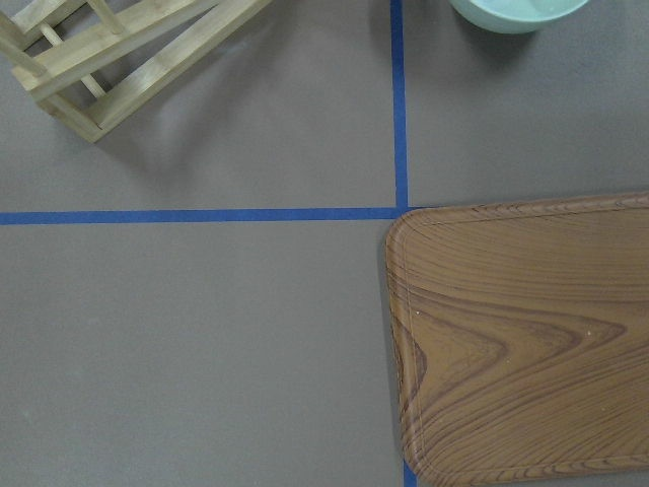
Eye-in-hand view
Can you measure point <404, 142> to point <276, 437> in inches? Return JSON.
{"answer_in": 10.3}
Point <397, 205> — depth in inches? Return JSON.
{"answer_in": 15.4}
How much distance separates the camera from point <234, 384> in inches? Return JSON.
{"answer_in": 14.8}
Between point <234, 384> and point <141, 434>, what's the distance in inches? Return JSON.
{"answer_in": 3.3}
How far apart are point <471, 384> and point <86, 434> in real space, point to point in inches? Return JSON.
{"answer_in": 12.0}
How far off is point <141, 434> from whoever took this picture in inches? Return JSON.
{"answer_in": 14.7}
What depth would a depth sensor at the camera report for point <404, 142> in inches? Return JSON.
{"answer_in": 15.5}
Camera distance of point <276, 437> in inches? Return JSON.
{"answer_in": 14.7}
